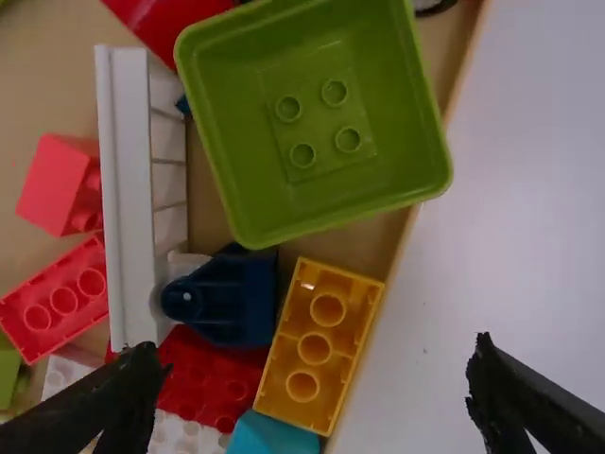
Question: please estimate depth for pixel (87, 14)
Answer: 150 mm

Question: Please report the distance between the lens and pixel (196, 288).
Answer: 126 mm

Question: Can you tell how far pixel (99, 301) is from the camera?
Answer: 155 mm

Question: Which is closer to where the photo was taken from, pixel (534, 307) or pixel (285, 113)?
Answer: Pixel (285, 113)

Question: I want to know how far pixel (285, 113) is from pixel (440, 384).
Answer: 130 mm

